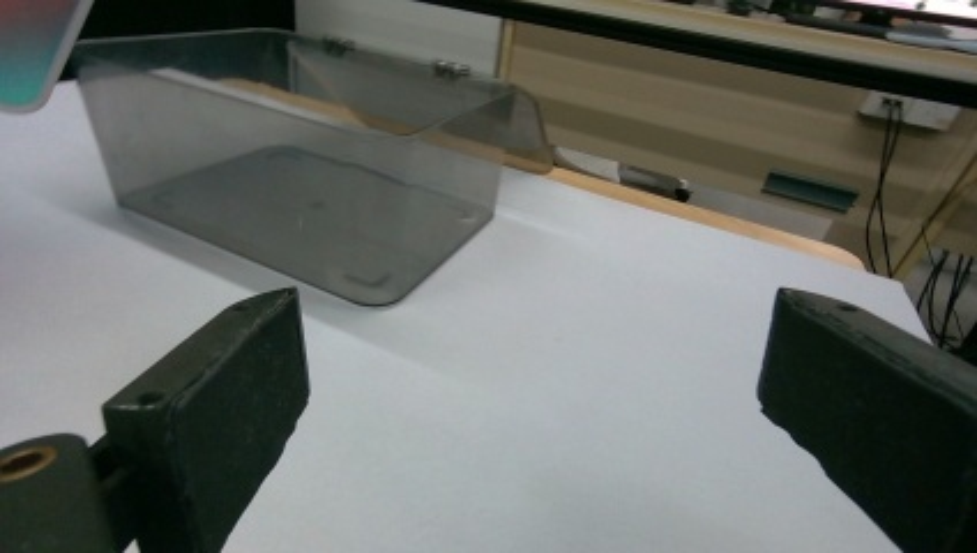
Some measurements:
Which way does the phone at (42, 24) need to move, left or right, to be horizontally centred in the photo?

right

Given that the phone at (42, 24) won't move, must the box at (314, 150) go left or right to reach it?

left

Which direction on screen, down or up, brings the box at (314, 150) to the phone at (42, 24)?

up

Is the box at (314, 150) narrow enough to fit between fingers with a 60 cm opening?

yes

